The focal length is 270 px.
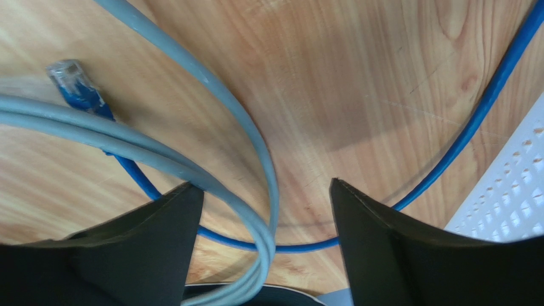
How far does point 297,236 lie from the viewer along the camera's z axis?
0.239 m

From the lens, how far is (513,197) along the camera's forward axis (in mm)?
185

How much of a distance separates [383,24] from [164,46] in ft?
0.304

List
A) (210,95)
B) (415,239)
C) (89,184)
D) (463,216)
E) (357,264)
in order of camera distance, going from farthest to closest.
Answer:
1. (463,216)
2. (89,184)
3. (210,95)
4. (357,264)
5. (415,239)

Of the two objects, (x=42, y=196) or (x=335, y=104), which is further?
(x=42, y=196)

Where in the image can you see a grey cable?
(264, 159)

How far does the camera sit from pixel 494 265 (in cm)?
4.5

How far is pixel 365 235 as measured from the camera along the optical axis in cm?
9.6

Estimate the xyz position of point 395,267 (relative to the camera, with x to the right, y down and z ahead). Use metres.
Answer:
(0.034, 0.031, 0.074)

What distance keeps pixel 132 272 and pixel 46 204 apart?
14.8 centimetres

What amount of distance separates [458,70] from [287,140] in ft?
0.310

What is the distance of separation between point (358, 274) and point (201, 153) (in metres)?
0.102

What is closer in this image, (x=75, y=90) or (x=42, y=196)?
(x=75, y=90)

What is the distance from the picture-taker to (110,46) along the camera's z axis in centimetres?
11.1

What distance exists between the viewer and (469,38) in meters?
0.126

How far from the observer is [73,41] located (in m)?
0.108

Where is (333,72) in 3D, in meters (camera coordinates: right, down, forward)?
(0.031, -0.038, 0.131)

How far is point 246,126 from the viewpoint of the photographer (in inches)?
5.63
